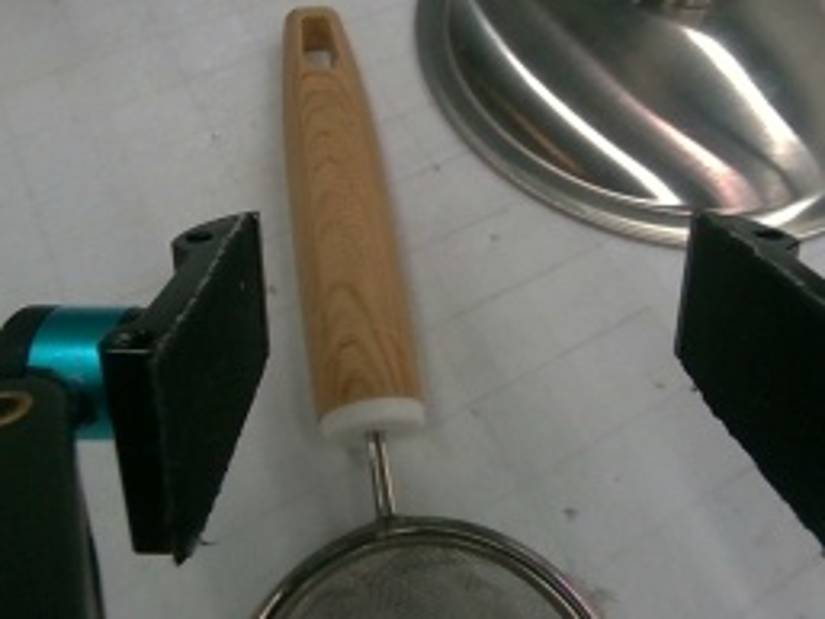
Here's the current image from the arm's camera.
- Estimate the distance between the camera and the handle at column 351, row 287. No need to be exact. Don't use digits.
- one hundred forty-three millimetres
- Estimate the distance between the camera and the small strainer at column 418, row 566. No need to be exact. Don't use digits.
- one hundred twenty-eight millimetres
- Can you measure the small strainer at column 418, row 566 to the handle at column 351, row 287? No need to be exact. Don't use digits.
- fifty-four millimetres
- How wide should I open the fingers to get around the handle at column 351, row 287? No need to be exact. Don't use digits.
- twenty-one millimetres
